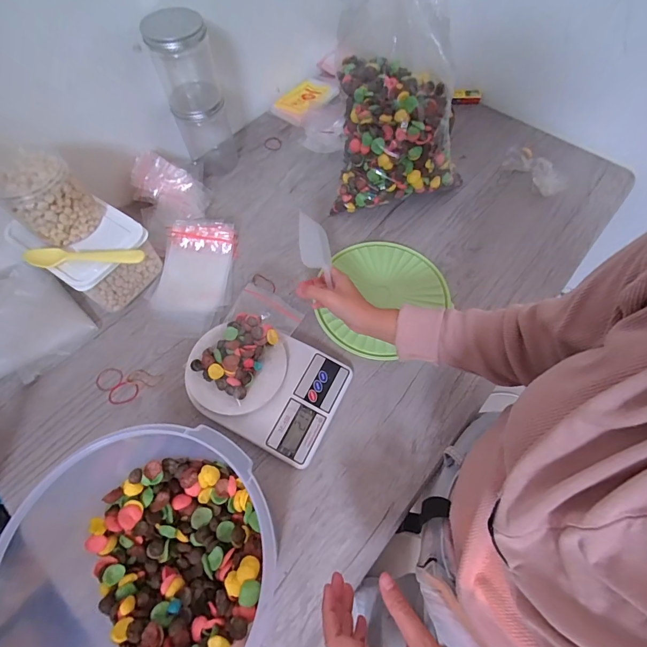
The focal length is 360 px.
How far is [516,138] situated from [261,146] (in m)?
0.538

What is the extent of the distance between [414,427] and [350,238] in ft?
1.092

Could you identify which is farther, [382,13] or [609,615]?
[382,13]

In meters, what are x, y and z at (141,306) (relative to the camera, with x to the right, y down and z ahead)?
(-0.289, -0.027, 0.574)

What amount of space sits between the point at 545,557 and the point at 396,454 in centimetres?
26.4

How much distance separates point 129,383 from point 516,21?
0.807 metres

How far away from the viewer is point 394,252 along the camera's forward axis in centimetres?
61.2

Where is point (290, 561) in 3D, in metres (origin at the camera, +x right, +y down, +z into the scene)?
(-0.039, 0.276, 0.420)

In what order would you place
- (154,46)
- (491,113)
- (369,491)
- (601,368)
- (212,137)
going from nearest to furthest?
1. (601,368)
2. (369,491)
3. (154,46)
4. (212,137)
5. (491,113)

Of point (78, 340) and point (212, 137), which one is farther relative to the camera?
point (212, 137)

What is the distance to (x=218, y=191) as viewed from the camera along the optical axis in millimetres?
680

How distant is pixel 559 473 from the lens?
0.689ft

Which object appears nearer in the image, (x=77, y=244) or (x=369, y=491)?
(x=369, y=491)

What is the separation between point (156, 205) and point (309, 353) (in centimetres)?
40.3

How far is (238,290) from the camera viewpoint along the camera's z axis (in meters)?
0.586

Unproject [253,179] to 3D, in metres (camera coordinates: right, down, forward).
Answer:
(-0.134, -0.276, 0.696)

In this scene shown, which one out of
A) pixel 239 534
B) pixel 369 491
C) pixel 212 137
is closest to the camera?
pixel 239 534

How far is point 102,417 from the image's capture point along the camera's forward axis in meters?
0.502

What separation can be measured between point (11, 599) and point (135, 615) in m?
0.443

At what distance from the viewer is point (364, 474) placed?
46.1cm

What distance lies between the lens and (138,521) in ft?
1.187

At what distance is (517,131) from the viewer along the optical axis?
2.576 ft

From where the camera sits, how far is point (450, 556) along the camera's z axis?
0.345 meters
